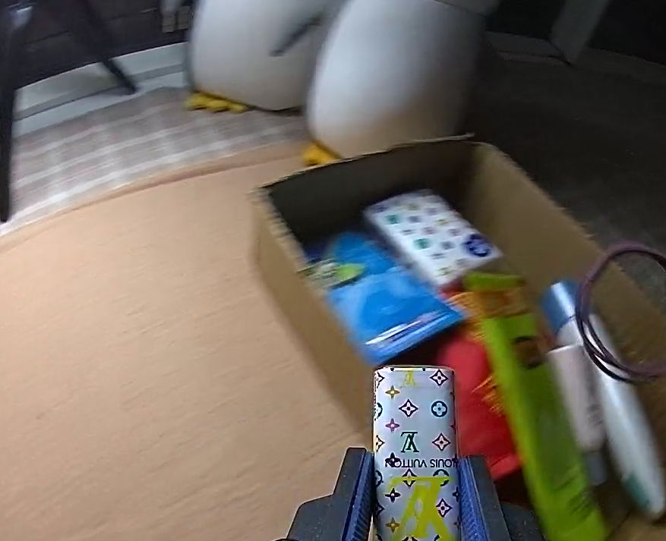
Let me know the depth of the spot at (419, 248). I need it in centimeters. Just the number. 26.9
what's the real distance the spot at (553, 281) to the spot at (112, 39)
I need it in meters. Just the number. 0.491
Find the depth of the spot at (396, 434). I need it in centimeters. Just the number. 11.0
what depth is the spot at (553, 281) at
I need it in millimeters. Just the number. 288
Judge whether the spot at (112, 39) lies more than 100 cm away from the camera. no
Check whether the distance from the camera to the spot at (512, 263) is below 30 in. yes
